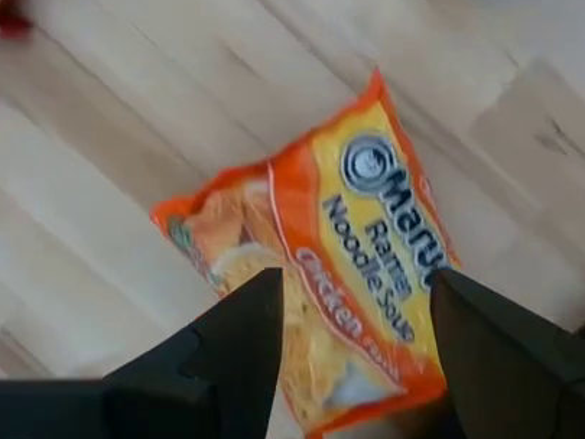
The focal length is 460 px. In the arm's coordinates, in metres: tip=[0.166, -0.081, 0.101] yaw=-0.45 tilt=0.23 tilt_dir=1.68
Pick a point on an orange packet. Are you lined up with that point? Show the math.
Orange packet: pixel (321, 213)
Where the gripper would land: (365, 229)
Error right in the image: about -0.016 m
Error up in the image: about 0.006 m
Image right, in the arm's axes = (cos(yaw), sin(yaw)) = (cos(-0.45), sin(-0.45)) = (0.900, -0.435)
Image up, in the arm's axes = (-sin(yaw), cos(yaw)) = (0.435, 0.900)
Move = error right * image right + error up * image up = -0.016 * (0.900, -0.435) + 0.006 * (0.435, 0.900) = (-0.012, 0.012) m
Target = tip + move = (0.166, -0.081) + (-0.012, 0.012) = (0.154, -0.069) m
Distance to move = sqrt((-0.012)^2 + 0.012^2) = 0.017 m
Lined up (within 0.02 m)? 0.017 < 0.02, so yes
